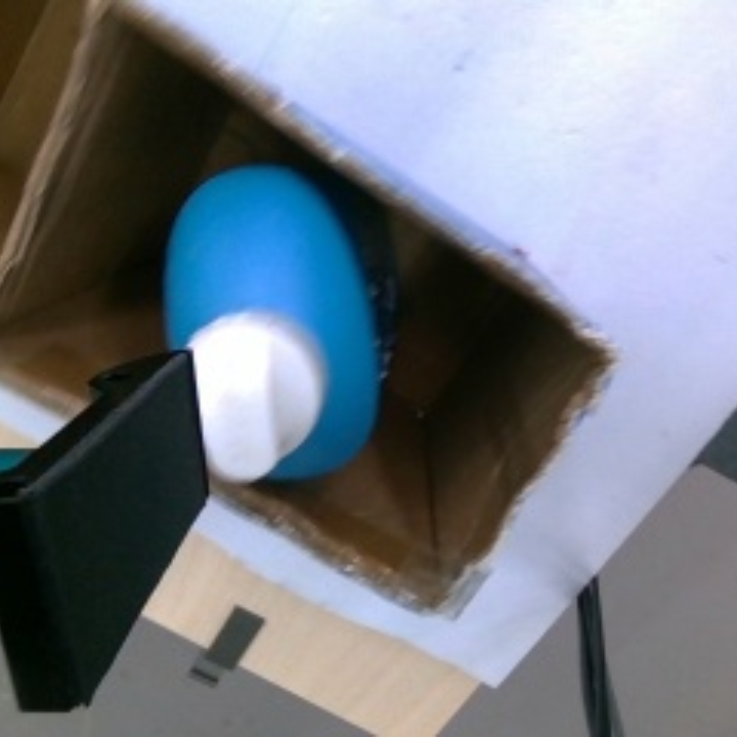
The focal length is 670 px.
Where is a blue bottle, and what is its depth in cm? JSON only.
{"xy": [271, 314], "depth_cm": 15.5}
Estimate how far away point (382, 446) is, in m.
0.285
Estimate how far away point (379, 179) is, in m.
0.167
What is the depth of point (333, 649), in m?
0.406
